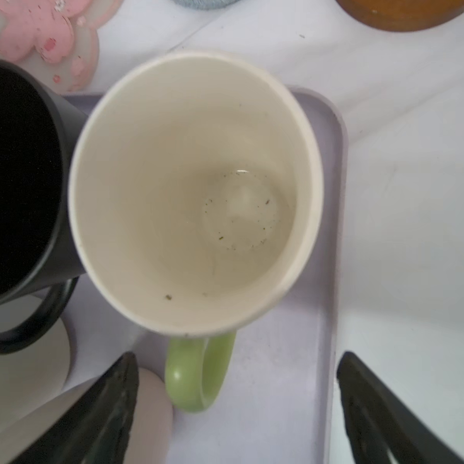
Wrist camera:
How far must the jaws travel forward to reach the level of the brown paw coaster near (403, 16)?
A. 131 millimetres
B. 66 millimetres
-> A
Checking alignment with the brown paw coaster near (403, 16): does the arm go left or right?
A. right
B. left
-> A
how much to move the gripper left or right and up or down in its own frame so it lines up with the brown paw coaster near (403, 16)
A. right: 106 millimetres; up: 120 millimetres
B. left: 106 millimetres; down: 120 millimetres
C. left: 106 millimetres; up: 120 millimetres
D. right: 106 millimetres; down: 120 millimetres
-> A
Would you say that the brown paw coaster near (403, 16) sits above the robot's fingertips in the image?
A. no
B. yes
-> B
